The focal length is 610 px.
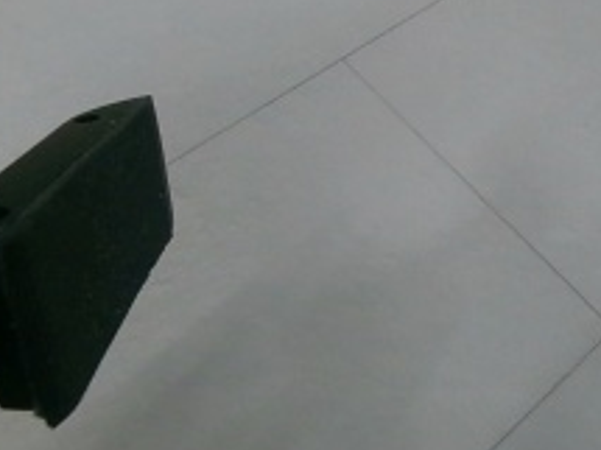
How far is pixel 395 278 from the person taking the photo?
0.132 m

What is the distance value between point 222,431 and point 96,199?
0.197ft

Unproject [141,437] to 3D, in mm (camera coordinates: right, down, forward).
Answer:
(-29, 40, 121)

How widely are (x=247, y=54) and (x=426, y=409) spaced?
99 millimetres

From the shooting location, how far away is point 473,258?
0.435 ft

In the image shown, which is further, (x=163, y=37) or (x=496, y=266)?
(x=163, y=37)

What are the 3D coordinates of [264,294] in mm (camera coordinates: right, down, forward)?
(-7, 15, 132)

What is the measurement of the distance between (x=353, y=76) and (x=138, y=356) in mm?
84

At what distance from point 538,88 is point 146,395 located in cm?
11.8

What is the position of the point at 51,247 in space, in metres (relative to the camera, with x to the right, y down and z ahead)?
(-0.027, 0.002, 0.072)

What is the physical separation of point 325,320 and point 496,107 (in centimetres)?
7.0

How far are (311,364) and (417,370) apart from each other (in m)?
0.021

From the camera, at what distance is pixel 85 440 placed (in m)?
0.122

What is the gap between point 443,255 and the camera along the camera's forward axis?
0.133m

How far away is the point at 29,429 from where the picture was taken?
0.124 metres

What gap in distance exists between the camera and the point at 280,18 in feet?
0.542

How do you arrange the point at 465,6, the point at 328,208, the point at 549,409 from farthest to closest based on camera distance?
the point at 465,6 > the point at 328,208 > the point at 549,409

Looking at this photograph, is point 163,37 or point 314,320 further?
point 163,37

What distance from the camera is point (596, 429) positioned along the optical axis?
0.116m

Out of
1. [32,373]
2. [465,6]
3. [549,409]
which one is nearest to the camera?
[32,373]

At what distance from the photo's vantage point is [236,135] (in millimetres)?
150

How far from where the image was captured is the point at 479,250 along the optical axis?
0.437 feet
